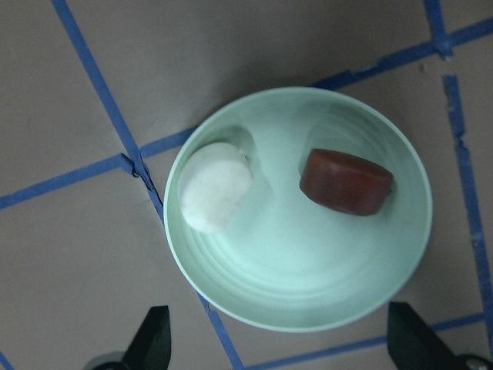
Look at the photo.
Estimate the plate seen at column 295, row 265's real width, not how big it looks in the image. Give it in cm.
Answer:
18.3 cm.
